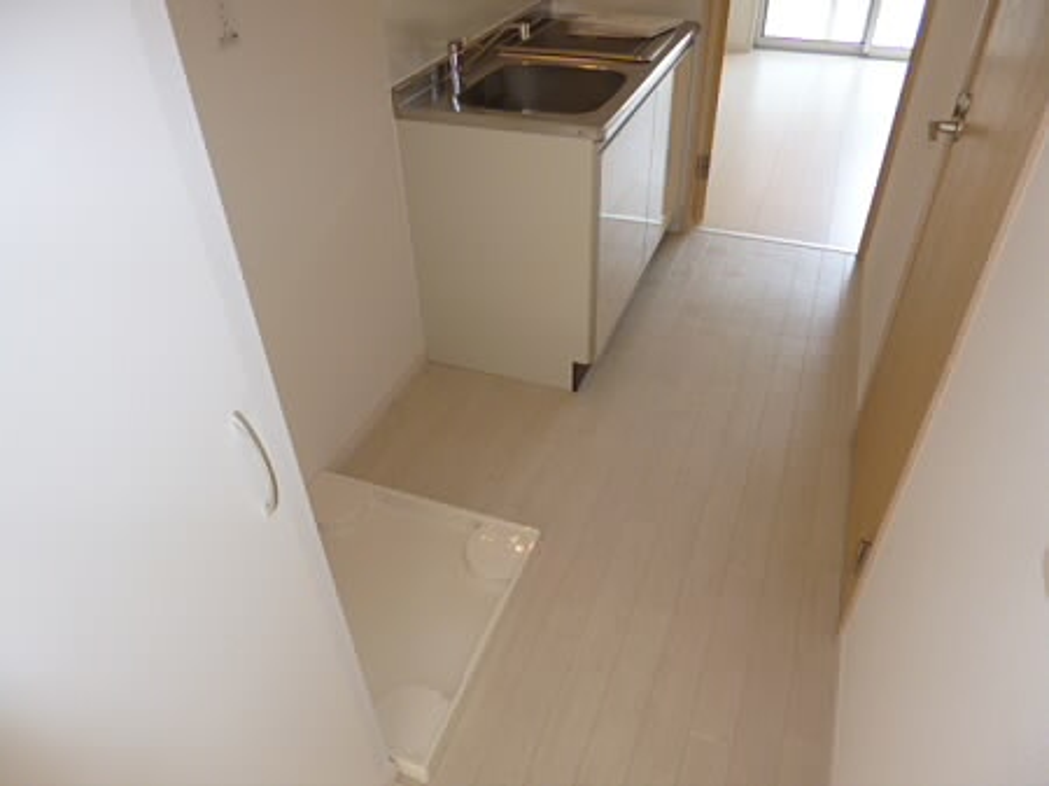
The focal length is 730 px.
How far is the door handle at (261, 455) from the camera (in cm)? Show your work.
Opposite edges: (235, 409), (272, 514)
Real size ~ 11.6 cm
Size in pixels = sqrt((272 - 235)**2 + (514 - 409)**2) = 111 px
Distance = focal length * real size / size in pixels = 730 * 11.6 / 111 = 76.3 cm
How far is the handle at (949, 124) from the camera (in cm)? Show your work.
Opposite edges: (928, 138), (971, 97)
Real size ~ 12.7 cm
Size in pixels = sqrt((971 - 928)**2 + (138 - 97)**2) = 59 px
Distance = focal length * real size / size in pixels = 730 * 12.7 / 59 = 157.1 cm
